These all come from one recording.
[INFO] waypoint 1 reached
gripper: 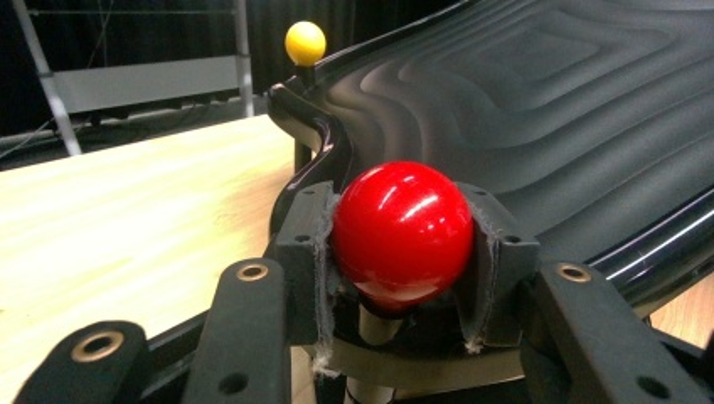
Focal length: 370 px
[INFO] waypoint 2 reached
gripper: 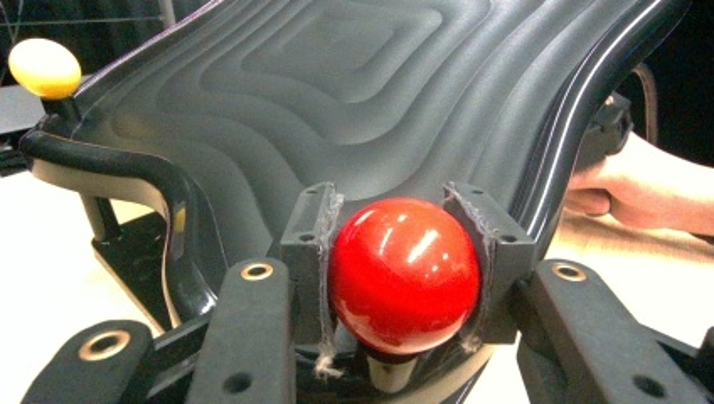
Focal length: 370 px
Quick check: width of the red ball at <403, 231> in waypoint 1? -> Roughly 33 mm
